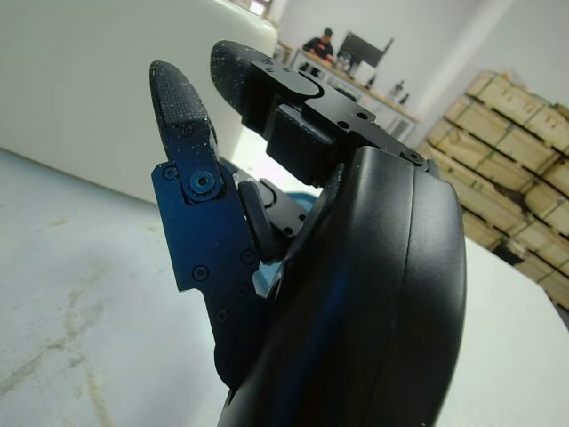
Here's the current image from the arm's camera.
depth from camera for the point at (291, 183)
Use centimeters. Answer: 36.9 cm
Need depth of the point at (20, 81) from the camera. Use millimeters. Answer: 172 mm
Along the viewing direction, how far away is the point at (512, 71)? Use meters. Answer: 2.504 m
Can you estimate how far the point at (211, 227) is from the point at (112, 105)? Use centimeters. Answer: 16.5 cm
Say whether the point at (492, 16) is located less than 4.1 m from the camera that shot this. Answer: yes
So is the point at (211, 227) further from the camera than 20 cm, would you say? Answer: no
